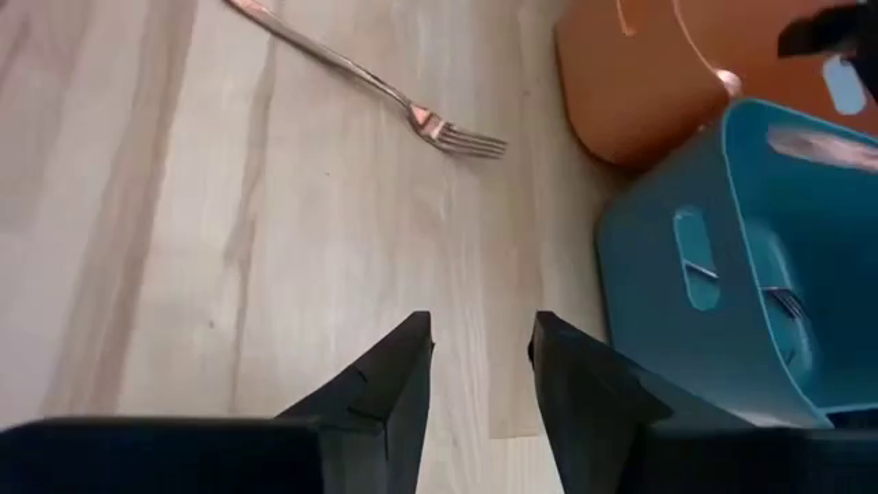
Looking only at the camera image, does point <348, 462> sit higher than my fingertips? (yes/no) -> no
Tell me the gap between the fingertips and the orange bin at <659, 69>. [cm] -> 25 centimeters
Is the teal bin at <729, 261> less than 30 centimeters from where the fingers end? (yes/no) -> yes
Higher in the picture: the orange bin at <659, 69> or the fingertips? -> the orange bin at <659, 69>
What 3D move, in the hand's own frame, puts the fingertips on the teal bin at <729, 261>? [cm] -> right 13 centimeters, down 3 centimeters, forward 11 centimeters
